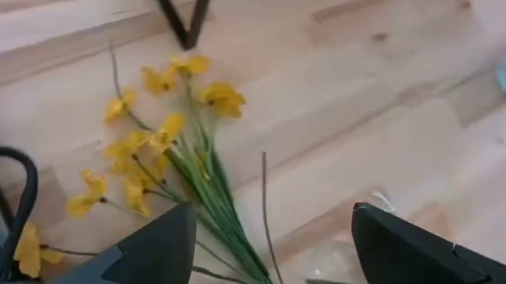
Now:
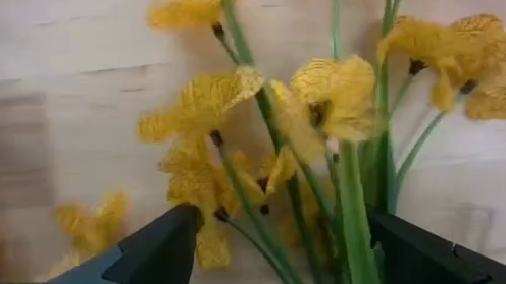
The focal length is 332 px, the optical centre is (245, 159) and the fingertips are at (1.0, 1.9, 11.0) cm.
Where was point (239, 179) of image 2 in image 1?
[148, 171]
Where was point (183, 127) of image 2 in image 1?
[118, 153]
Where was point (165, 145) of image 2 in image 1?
[112, 160]
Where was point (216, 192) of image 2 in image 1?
[138, 175]
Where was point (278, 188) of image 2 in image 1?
[166, 171]
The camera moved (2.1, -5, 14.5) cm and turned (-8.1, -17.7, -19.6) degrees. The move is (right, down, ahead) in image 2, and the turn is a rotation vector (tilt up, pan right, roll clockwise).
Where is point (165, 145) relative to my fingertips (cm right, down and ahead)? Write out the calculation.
Same point in image 1: (112, 160)
Lens distortion: small
Corrected for the turn = (112, 160) rotated by (8.1, 17.7, 19.6) degrees = (233, 89)
Parallax in x = 233 - 165 = 68 px
Pixels from centre = 233 - 245 = -12 px
Depth = (focal length * move right - pixels from centre * move ahead) / parallax = (332 * 2.1 - (-12) * 14.5) / 68 = (697.2 - (-174)) / 68 = 871.2 / 68 = 12.8 cm
Right of the camera = (x - centre x) * depth / focal length = (165 - 245) * 12.8 / 332 = -3.1 cm
Down from the camera = (y - centre y) * depth / focal length = (145 - 159) * 12.8 / 332 = -0.5 cm
Offset = (right, down, depth) - fingertips = (-3.1, -0.5, 12.8) - (1.0, 1.9, 11.0) = (-4.1, -2.4, 1.8) cm
Would the fingertips close on that exact spot? no
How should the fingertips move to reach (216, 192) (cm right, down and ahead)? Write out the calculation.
Same point in image 1: (138, 175)
Lens distortion: small
Corrected for the turn = (138, 175) rotated by (8.1, 17.7, 19.6) degrees = (251, 110)
Parallax in y = 110 - 192 = -82 px
Pixels from centre = 110 - 159 = -49 px
Depth = (focal length * move down - pixels from centre * move ahead) / parallax = (332 * (-5) - (-49) * 14.5) / (-82) = (-1660 - (-710.5)) / (-82) = -949.5 / (-82) = 11.6 cm
Right of the camera = (x - centre x) * depth / focal length = (216 - 245) * 11.6 / 332 = -1.0 cm
Down from the camera = (y - centre y) * depth / focal length = (192 - 159) * 11.6 / 332 = 1.2 cm
Offset = (right, down, depth) - fingertips = (-1.0, 1.2, 11.6) - (1.0, 1.9, 11.0) = (-2.0, -0.7, 0.6) cm
Would the fingertips close on that exact spot? maybe
